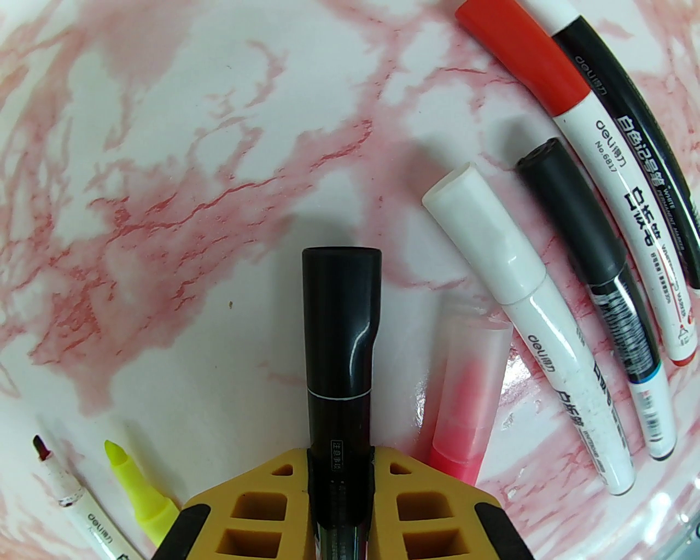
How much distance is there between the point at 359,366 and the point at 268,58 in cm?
7.5

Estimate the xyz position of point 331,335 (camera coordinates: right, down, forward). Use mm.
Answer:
(-2, 11, 72)

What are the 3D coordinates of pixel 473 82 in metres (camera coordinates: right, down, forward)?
(0.035, -0.052, 0.081)

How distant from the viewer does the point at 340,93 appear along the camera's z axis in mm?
80

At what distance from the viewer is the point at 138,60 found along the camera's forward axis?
0.244 ft

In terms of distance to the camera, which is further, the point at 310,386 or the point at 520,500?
the point at 520,500

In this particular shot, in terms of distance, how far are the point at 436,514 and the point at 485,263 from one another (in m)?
0.06

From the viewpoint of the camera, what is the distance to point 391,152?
0.08m

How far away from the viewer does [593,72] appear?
0.07m

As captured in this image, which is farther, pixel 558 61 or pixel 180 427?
pixel 180 427

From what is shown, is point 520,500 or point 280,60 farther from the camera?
point 520,500

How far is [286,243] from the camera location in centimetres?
8.4

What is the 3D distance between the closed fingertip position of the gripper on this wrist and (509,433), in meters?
0.06

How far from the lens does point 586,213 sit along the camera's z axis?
0.238 feet

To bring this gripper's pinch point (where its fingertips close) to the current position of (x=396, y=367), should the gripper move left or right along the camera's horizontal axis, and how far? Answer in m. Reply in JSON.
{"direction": "right", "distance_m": 0.019}

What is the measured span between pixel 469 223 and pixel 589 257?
0.115 feet

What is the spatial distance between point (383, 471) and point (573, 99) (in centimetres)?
10.2

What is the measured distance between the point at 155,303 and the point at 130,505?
0.255 feet

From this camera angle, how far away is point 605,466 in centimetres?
8.8

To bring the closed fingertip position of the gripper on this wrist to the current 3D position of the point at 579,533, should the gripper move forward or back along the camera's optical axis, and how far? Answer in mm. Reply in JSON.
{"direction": "forward", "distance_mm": 18}

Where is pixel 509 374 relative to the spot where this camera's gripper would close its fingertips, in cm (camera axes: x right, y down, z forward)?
(5.2, -2.0, 0.1)

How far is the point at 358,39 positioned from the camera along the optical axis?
0.08 metres

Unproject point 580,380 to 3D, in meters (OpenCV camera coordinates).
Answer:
(0.064, 0.026, 0.080)

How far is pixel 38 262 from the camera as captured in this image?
0.08m

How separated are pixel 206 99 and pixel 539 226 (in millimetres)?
91
